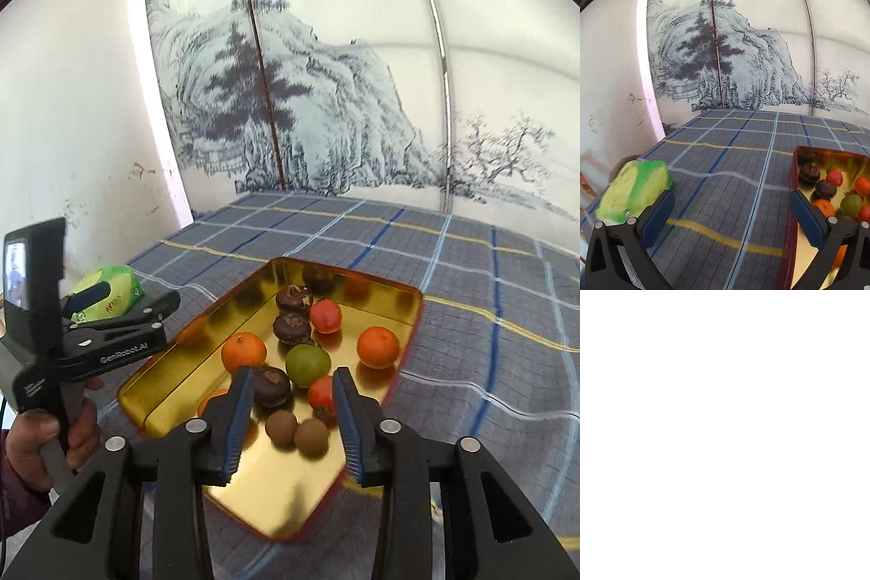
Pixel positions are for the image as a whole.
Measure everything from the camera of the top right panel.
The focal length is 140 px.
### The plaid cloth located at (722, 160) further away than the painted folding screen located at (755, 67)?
No.

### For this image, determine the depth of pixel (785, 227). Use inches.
Approx. 5.7 in.

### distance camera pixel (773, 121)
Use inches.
Approx. 18.7 in.

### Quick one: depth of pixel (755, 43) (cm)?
Approx. 53.2 cm.

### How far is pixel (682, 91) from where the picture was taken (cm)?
Approx. 77.1 cm.

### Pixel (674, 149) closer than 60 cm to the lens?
Yes.

